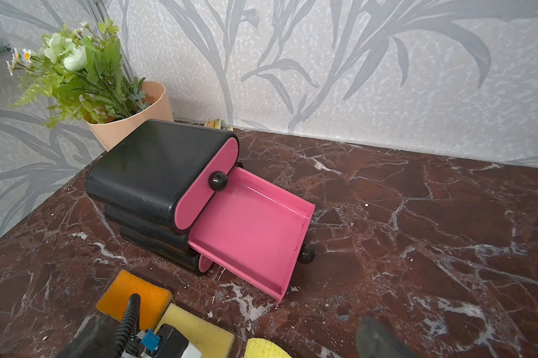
Q: Which would a vertical shutter slit moving right-to-left across the frame expose last, the orange sponge or the round black knob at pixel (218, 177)?
A: the orange sponge
Q: Which direction, right or left from the camera's perspective, does the orange sponge travel if someone pushes it directly away from the round black knob?
A: left
